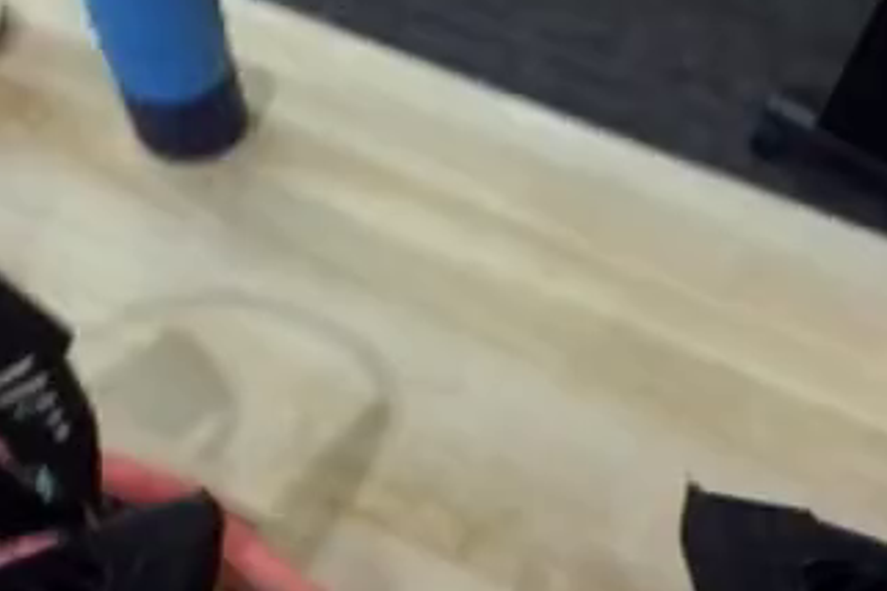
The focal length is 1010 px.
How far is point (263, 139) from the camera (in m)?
0.661
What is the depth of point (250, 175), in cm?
65.0
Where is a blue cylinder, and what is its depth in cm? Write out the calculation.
Position in the image: (186, 48)
Endpoints: (111, 67), (227, 41)
Span in the image = √((227 - 111)² + (67 - 41)²) = 119 px
True span ≈ 6.8 cm
Distance = focal length · true span / span in the image = 1010 · 6.8 / 119 = 57.7 cm
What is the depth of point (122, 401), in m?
0.585
